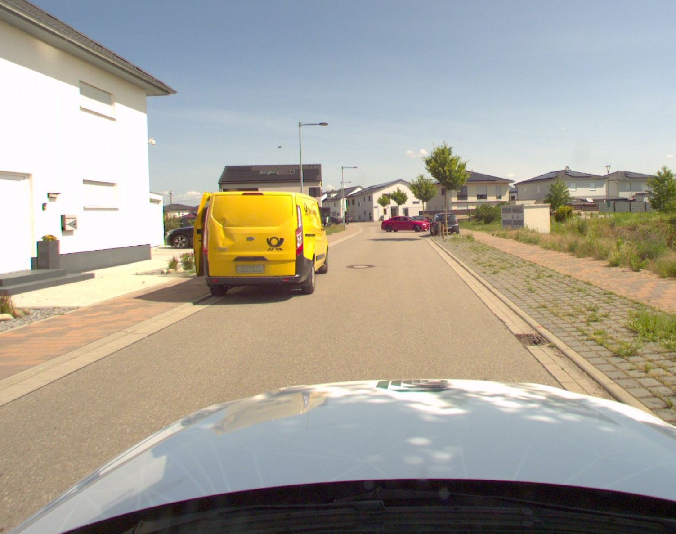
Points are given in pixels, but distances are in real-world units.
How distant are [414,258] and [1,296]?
33.7 feet

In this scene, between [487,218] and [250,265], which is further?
[487,218]

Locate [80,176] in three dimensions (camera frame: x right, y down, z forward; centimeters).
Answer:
(-670, -244, 1264)

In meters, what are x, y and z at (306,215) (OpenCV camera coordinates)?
(-0.55, -0.99, 8.54)

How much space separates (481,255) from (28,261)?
39.8ft

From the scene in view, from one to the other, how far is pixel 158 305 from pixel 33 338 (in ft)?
6.73

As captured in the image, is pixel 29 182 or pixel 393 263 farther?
pixel 393 263

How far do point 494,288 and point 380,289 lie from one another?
2.31 m

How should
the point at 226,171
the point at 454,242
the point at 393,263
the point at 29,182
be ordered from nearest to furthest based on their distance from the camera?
the point at 29,182 < the point at 393,263 < the point at 454,242 < the point at 226,171

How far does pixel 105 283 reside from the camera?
10.9 m

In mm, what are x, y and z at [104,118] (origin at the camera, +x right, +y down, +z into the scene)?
(-6626, -4304, 13468)

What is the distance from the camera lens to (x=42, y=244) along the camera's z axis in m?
11.4

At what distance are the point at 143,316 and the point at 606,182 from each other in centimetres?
7350

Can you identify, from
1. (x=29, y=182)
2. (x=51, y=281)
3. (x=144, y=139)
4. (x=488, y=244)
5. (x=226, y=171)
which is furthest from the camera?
(x=226, y=171)

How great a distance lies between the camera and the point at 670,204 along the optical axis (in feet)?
114

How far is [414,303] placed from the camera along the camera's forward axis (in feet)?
24.6

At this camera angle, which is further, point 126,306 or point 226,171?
point 226,171

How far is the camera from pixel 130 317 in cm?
735

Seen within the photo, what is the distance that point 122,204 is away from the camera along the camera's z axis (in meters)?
14.4

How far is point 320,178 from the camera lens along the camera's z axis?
62262 millimetres

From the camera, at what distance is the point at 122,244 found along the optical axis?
47.4 feet

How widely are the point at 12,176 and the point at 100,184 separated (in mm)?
2805

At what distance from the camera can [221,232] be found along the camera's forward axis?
8.15m
